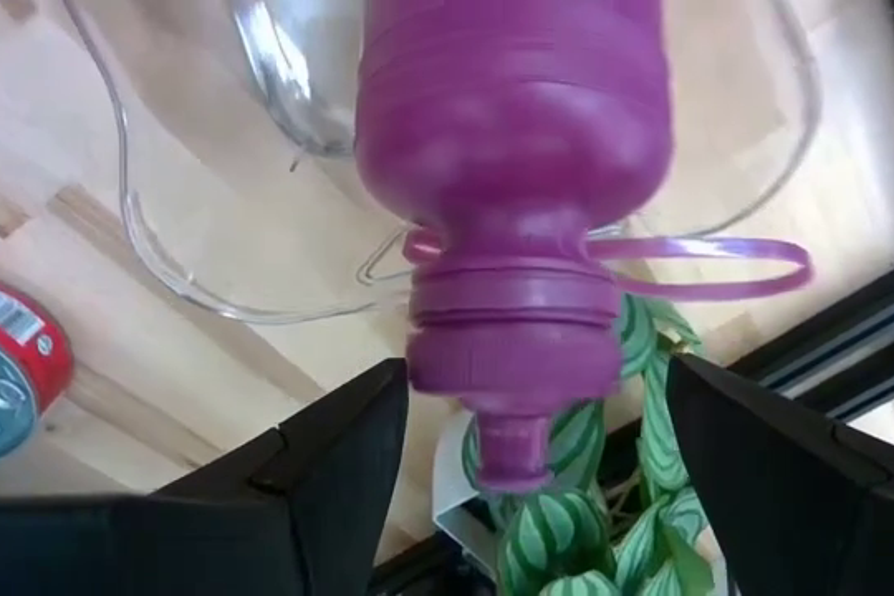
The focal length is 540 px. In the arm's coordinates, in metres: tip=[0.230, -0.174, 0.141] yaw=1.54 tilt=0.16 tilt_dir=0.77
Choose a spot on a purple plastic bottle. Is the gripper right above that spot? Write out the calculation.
Purple plastic bottle: pixel (514, 143)
Where the gripper would land: (549, 390)
Gap right in the picture ≈ -0.006 m
Gap up in the picture ≈ 0.046 m
Picture right, in the arm's axes = (cos(yaw), sin(yaw)) = (cos(1.54), sin(1.54)) = (0.031, 1.000)
Picture up, in the arm's axes = (-sin(yaw), cos(yaw)) = (-1.000, 0.031)
Move = gap right × picture right + gap up × picture up = -0.006 × (0.031, 1.000) + 0.046 × (-1.000, 0.031) = (-0.046, -0.005) m
Goal = tip + move = (0.230, -0.174) + (-0.046, -0.005) = (0.184, -0.179) m
Distance to move = √((-0.046)² + (-0.005)²) = 0.046 m
Lined up (within 0.02 m)? 0.046 ≥ 0.02, so no
